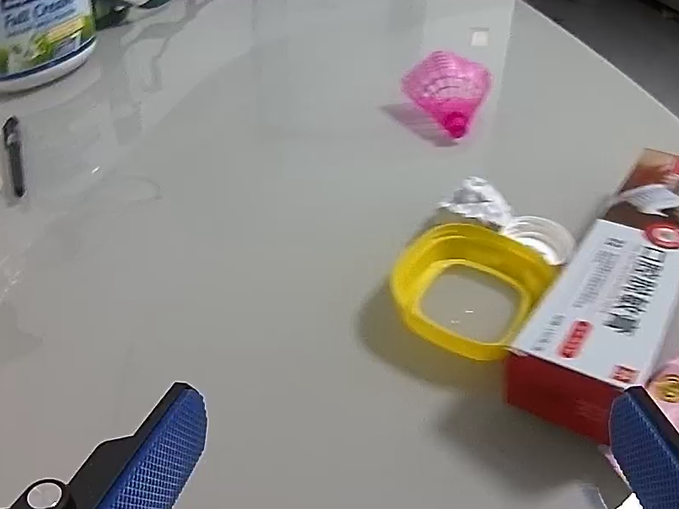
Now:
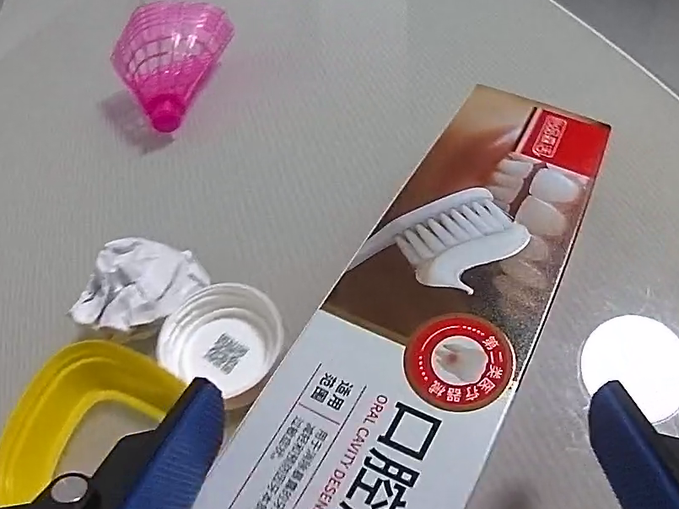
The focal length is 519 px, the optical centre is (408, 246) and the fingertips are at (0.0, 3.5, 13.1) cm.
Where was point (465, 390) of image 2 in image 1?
[672, 243]
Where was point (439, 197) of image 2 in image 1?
[641, 186]
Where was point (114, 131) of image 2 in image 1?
[404, 127]
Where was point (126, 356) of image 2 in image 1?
[490, 236]
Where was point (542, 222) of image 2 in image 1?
out of view
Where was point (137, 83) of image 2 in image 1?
[437, 101]
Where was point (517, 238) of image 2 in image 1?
out of view
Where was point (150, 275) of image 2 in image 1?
[496, 200]
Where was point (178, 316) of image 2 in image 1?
[508, 227]
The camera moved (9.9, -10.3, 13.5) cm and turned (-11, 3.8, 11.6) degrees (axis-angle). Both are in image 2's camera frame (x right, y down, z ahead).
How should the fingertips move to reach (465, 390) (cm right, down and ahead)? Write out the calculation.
In image 1: (672, 243)
Lens distortion: significant, but it mostly cancels in the depth
Corrected for the turn = (672, 243) rotated by (11, -3.8, -11.6) degrees = (621, 94)
Shift in y = 94 − 390 = -296 px
Pixels from centre = 94 − 246 = -152 px
Depth = (focal length × move down − pixels from centre × move ahead) / shift = (519 × (-10.3) − (-152) × 13.5) / (-296) = (-5345.7 − (-2052)) / (-296) = -3293.7 / (-296) = 11.1 cm
Right of the camera = (x − centre x) × depth / focal length = (465 − 408) × 11.1 / 519 = 1.2 cm
Down from the camera = (y − centre y) × depth / focal length = (390 − 246) × 11.1 / 519 = 3.1 cm
Offset = (right, down, depth) − fingertips = (1.2, 3.1, 11.1) − (0.0, 3.5, 13.1) = (1.2, -0.4, -2.0) cm
Is that point where the fingertips would close? yes
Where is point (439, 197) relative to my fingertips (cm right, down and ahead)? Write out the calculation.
In image 1: (641, 186)
Lens distortion: too large to triangulate
Depth by eye ≈ 14.7 cm
Right of the camera = (x − centre x) × depth / focal length = (439 − 408) × 14.7 / 519 = 0.9 cm
Down from the camera = (y − centre y) × depth / focal length = (197 − 246) × 14.7 / 519 = -1.4 cm
Offset = (right, down, depth) − fingertips = (0.9, -1.4, 14.7) − (0.0, 3.5, 13.1) = (0.9, -4.9, 1.6) cm
Is that point where the fingertips would close? no
